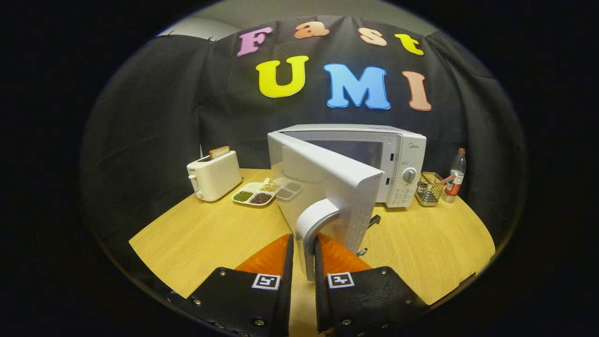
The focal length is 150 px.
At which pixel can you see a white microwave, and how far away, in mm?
(398, 155), 318 mm

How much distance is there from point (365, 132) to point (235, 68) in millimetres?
946

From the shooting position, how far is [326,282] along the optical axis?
0.064 m

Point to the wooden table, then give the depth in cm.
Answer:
(206, 239), 31.7 cm

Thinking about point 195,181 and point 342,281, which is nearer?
point 342,281

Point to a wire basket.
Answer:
[429,188]

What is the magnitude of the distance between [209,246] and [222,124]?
81.0 cm

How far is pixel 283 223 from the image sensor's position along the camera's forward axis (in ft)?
1.257

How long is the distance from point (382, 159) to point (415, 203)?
8.82 inches

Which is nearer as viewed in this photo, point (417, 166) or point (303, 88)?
point (417, 166)

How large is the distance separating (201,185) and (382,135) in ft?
1.953

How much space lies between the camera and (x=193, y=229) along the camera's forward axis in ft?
1.156

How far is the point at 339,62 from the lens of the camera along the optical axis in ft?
1.906

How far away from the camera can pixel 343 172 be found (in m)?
0.115

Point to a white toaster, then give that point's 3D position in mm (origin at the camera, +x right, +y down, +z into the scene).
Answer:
[214, 176], at (-324, 7, 489)

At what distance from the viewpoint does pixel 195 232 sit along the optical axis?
33.9 cm

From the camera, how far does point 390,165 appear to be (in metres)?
0.350

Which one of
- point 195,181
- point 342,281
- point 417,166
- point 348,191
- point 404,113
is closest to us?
point 342,281

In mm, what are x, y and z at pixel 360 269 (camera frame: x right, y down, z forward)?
(37, 71, 77)

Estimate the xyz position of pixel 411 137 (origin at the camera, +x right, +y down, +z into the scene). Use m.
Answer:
(0.249, -0.098, 0.282)

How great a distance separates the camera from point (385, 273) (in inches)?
2.38

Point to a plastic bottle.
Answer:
(454, 188)
